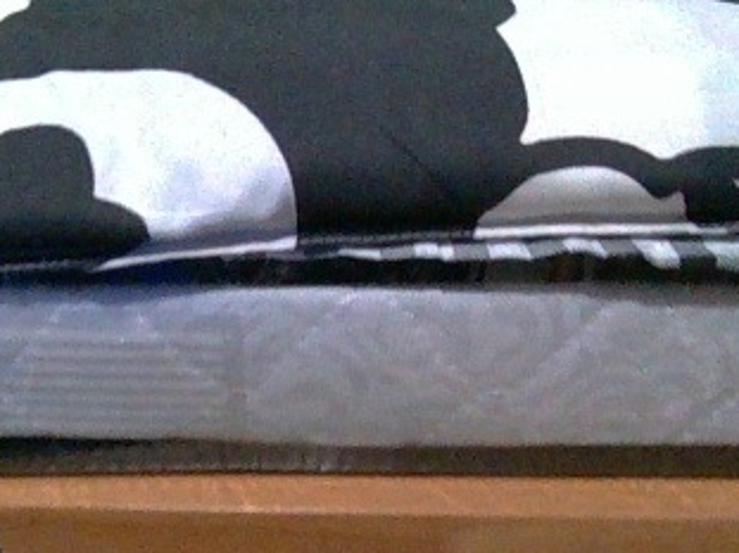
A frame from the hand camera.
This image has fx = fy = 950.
distance camera the mattress @ [257, 366]
A: 0.253 m B: 0.154 m C: 0.414 m D: 0.094 m
A
What's the depth of the surface at [531, 129] in this frame?
A: 0.130 m B: 0.251 m
B
Compute the depth of the surface at [502, 478] in camera coordinates.
A: 0.538 m B: 0.254 m
B
Report the depth value at the surface at [317, 202].
A: 0.467 m B: 0.240 m
B
Give me the direct distance from the mattress @ [257, 366] to the surface at [317, 202].
A: 0.098 m B: 0.048 m
B
